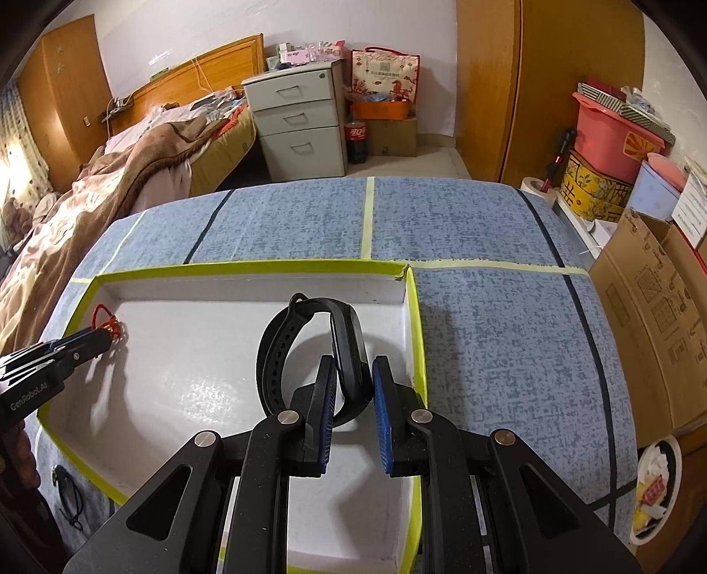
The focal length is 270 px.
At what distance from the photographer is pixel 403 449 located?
0.065 meters

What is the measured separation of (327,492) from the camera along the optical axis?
3.94 inches

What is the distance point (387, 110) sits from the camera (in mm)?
1119

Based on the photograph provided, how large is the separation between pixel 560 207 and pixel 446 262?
83.7 cm

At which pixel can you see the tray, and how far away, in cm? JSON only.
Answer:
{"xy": [248, 267], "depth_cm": 15.2}

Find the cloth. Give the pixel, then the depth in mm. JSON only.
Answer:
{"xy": [486, 331], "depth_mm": 142}

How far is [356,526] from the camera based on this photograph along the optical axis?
89mm

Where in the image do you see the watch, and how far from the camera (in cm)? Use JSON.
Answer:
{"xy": [309, 345], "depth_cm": 14.8}

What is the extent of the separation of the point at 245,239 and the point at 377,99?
51.58 inches

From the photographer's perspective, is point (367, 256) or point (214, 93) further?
point (214, 93)

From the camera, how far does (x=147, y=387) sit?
0.135 meters

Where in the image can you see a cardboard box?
(653, 331)

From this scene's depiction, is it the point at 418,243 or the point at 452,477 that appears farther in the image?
the point at 418,243

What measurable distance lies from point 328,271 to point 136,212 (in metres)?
0.665

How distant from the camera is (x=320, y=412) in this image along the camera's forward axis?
76 millimetres

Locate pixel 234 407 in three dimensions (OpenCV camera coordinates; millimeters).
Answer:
(-63, 59, 128)

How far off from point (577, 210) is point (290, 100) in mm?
1153

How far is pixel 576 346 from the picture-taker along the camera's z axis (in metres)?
0.126

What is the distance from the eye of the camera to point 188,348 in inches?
5.96

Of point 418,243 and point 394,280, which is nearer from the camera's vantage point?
point 394,280

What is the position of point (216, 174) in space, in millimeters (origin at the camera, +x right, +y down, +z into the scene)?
(-505, -458, 853)

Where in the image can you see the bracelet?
(108, 322)
